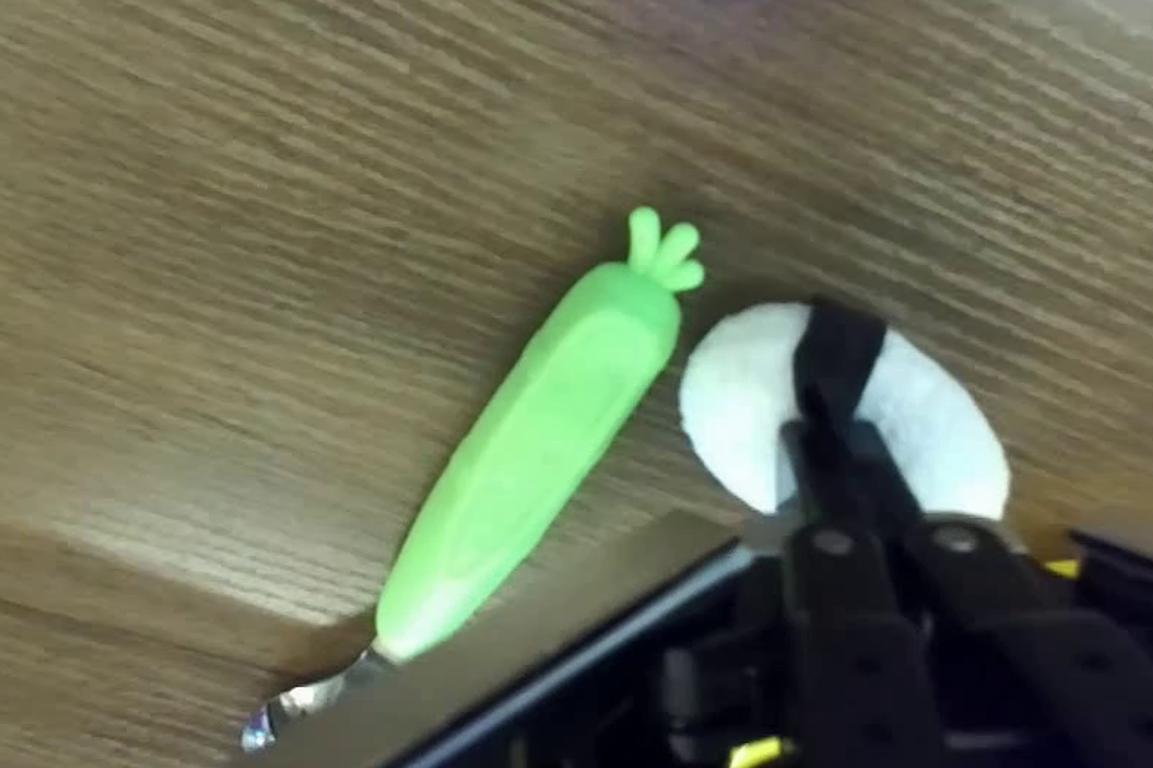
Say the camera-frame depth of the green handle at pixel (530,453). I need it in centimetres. 18.5
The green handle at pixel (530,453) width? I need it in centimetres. 2.1
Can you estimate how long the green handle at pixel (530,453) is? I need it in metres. 0.096
